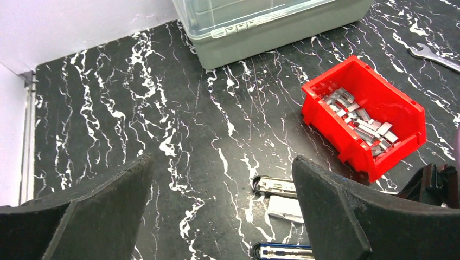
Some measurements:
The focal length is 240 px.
- Does the red bin at (x=390, y=106) stretch wider than 10 in?
- no
- The wrench at (x=423, y=53) or the red bin at (x=390, y=106): which one is farther away from the camera?
- the wrench
